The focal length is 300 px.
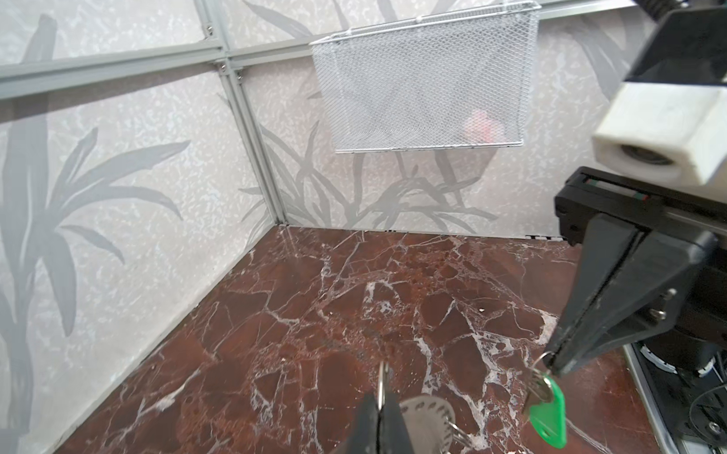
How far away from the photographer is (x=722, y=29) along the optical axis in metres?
0.087

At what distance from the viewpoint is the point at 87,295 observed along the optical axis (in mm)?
478

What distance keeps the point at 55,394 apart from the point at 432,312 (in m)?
0.556

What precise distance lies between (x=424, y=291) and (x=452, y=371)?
0.150 metres

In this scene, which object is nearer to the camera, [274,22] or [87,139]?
[87,139]

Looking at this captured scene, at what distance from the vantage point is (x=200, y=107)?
25.60 inches

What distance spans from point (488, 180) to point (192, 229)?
2.075 ft

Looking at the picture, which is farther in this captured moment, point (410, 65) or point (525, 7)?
point (410, 65)

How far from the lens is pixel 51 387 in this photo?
437mm

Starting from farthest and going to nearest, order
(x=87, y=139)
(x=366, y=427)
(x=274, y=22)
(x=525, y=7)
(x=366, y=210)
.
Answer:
(x=366, y=210) → (x=274, y=22) → (x=87, y=139) → (x=525, y=7) → (x=366, y=427)

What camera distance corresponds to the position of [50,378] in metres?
0.437

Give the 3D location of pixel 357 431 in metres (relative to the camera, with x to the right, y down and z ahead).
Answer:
(-0.001, 0.048, 0.074)

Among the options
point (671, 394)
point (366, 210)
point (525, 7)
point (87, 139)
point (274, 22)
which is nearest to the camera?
point (671, 394)

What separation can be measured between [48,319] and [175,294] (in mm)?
179

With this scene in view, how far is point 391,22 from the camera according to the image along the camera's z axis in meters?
0.559

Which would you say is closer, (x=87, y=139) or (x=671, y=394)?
(x=671, y=394)

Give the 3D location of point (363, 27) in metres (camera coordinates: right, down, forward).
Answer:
(0.002, -0.347, 0.576)

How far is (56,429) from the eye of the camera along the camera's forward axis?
1.433 ft

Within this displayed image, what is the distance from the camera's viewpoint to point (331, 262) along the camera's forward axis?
2.093 feet

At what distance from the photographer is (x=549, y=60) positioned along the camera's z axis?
1.668 ft

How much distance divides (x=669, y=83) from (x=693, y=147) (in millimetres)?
22

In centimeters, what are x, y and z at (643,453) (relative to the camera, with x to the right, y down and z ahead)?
(29.0, 22.0, 28.3)

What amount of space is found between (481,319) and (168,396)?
18.75 inches
